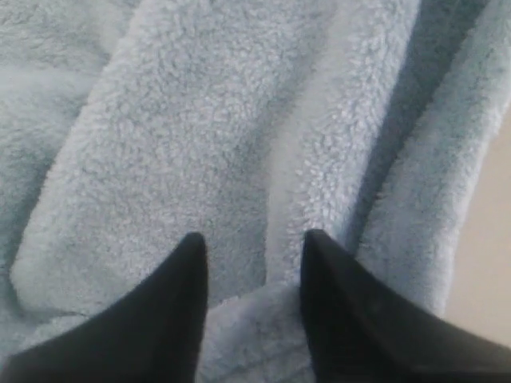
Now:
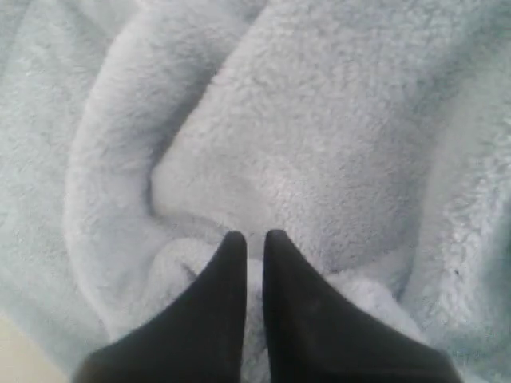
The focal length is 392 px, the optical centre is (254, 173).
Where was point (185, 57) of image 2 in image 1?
[17, 157]
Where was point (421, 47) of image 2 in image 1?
[225, 121]
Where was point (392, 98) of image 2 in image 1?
[217, 166]
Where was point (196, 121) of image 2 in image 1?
[38, 217]
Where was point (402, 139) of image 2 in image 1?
[238, 198]
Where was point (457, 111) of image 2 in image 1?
[271, 168]
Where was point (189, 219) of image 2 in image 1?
[59, 316]
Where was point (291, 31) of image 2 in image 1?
[107, 123]
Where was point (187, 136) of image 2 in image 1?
[32, 233]
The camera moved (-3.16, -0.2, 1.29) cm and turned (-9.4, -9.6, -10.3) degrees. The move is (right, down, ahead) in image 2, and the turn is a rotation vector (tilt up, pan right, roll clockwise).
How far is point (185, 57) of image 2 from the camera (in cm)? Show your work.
In image 1: (17, 157)
Lens distortion: small
Without the rotation = (17, 157) rotated by (9.4, 9.6, 10.3) degrees = (106, 61)
Shift in x = 106 − 185 = -79 px
Pixels from centre = 106 − 254 = -148 px
Depth = (focal length × move right − pixels from centre × move ahead) ÷ shift = (392 × (-3.16) − (-148) × 1.29) ÷ (-79) = (-1238.72 − (-190.92)) ÷ (-79) = -1047.8 ÷ (-79) = 13.3 cm
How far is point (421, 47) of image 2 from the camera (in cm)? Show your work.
In image 1: (225, 121)
Lens distortion: small
Without the rotation = (225, 121) rotated by (9.4, 9.6, 10.3) degrees = (307, 55)
Shift in x = 307 − 421 = -114 px
Pixels from centre = 307 − 254 = 53 px
Depth = (focal length × move right − pixels from centre × move ahead) ÷ shift = (392 × (-3.16) − 53 × 1.29) ÷ (-114) = (-1238.72 − 68.37) ÷ (-114) = -1307.09 ÷ (-114) = 11.5 cm
